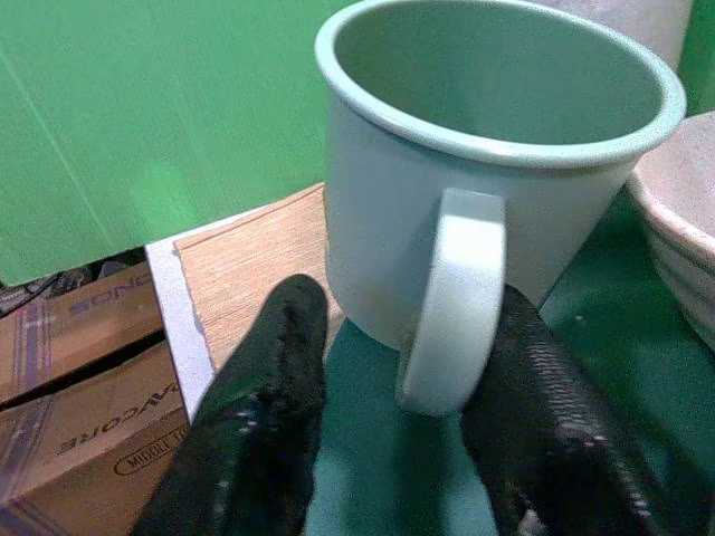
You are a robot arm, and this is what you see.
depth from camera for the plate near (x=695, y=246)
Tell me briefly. 4.1 inches or so.
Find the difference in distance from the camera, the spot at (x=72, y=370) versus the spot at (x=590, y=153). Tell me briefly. 17.2 inches.
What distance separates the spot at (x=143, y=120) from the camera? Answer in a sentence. The spot at (x=143, y=120) sits about 10.3 inches away.
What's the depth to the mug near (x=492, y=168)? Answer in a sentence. I'd say 3.2 inches.
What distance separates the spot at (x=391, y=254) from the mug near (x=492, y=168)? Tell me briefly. Roughly 1.4 inches in a straight line.
